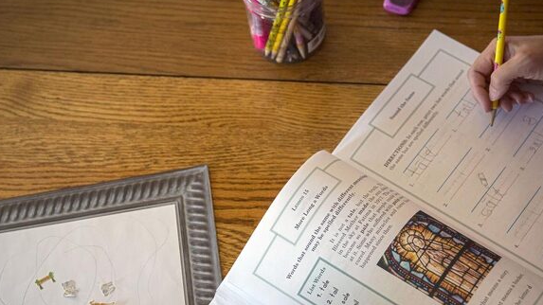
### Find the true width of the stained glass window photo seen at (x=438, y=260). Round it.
Edge to edge, the stained glass window photo seen at (x=438, y=260) spans 6 centimetres.

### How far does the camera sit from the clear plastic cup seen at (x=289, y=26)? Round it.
The depth of the clear plastic cup seen at (x=289, y=26) is 84 centimetres.

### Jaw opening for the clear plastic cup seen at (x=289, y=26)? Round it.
The clear plastic cup seen at (x=289, y=26) is approximately 8 centimetres in width.

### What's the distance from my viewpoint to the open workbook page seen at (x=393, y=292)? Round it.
Seen from the camera, the open workbook page seen at (x=393, y=292) lies at a depth of 75 centimetres.

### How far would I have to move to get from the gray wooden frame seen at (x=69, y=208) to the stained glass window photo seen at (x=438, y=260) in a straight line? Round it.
Between the gray wooden frame seen at (x=69, y=208) and the stained glass window photo seen at (x=438, y=260), the distance is 37 centimetres.

